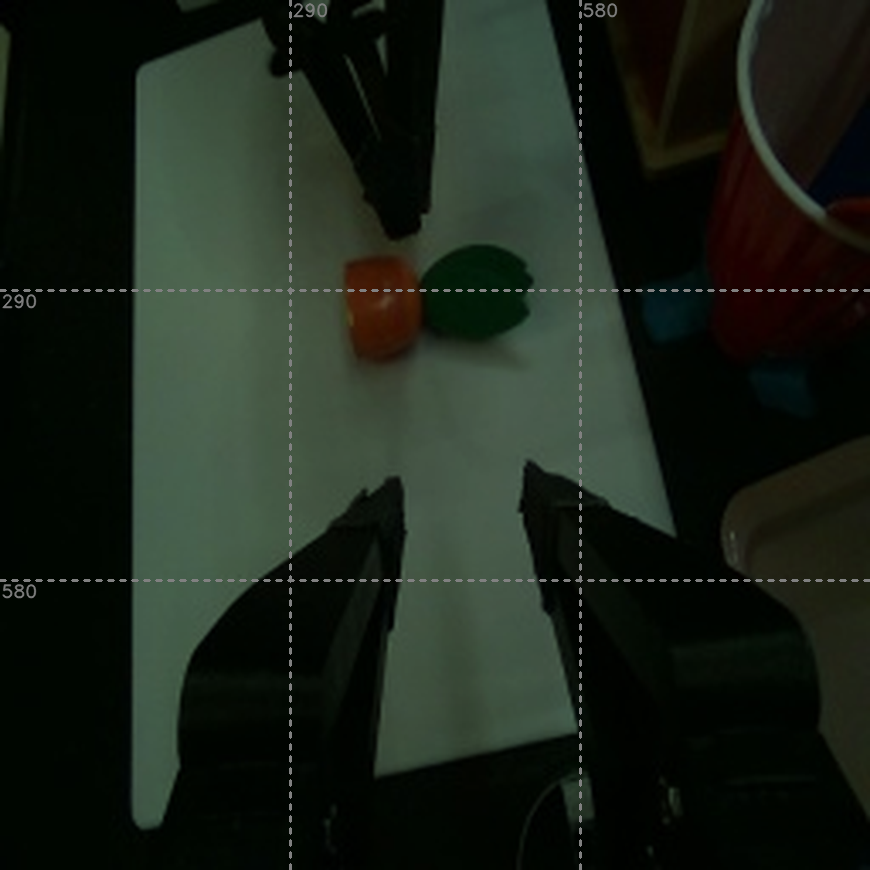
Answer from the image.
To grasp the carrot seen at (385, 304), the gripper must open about 3.5 centimeters.
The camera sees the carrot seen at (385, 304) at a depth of 26.3 centimeters.
